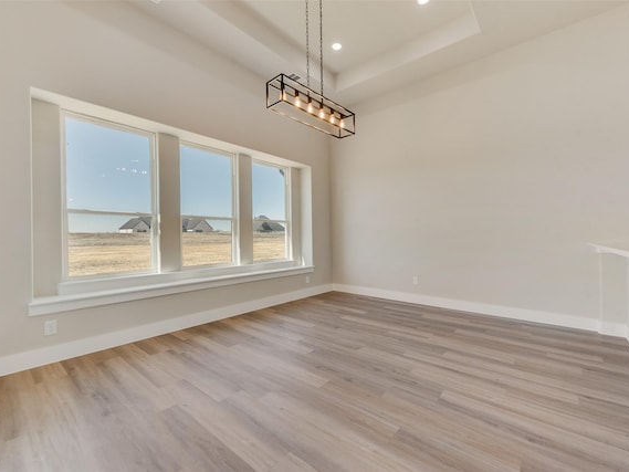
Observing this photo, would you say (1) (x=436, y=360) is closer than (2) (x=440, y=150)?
Yes

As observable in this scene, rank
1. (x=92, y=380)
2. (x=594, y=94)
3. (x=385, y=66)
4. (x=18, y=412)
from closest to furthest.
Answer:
(x=18, y=412), (x=92, y=380), (x=594, y=94), (x=385, y=66)

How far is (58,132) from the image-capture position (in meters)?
2.79

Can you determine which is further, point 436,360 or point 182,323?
point 182,323

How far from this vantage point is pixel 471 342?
278 centimetres

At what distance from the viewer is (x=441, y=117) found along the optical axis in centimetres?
409

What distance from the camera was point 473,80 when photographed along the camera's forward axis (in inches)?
149

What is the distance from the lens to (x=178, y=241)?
3.64m

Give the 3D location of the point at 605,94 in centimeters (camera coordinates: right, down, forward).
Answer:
(326, -159, 290)

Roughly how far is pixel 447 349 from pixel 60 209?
4.07 metres

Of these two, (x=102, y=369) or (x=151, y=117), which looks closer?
(x=102, y=369)

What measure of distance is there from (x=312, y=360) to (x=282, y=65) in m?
3.93

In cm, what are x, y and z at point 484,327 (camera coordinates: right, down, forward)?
(207, 111, 319)

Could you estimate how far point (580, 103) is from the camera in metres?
3.04

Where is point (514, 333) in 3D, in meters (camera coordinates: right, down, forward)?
(2.29, 1.11, 2.99)

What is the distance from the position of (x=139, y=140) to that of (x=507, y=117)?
15.6 ft

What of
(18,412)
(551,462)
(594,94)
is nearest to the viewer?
(551,462)

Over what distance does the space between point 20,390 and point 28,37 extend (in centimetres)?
296

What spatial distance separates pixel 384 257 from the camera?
4803 mm

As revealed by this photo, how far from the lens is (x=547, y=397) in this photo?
1.82m

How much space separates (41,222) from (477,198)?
5.07 m

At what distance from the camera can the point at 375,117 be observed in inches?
191

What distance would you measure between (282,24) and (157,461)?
14.7 ft
